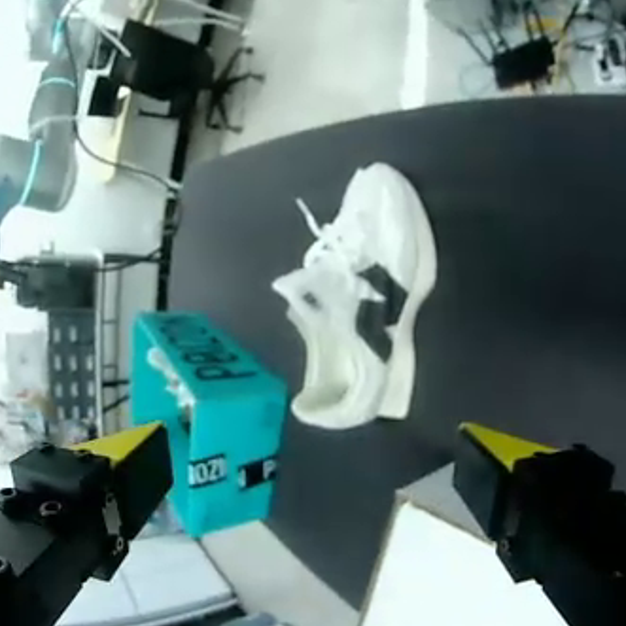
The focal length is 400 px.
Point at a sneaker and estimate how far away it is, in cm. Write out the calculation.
Location: (362, 282)
Endpoints: (325, 425), (376, 165)
Apparent size = sqrt((376 - 325)**2 + (425 - 165)**2) = 265 px
Actual size ~ 27.7 cm
Depth = focal length * actual size / apparent size = 400 * 27.7 / 265 = 41.8 cm
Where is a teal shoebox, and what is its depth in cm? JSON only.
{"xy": [220, 405], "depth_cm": 53.5}
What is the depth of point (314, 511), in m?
0.546
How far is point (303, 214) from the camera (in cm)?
60.0
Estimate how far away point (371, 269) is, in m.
0.396
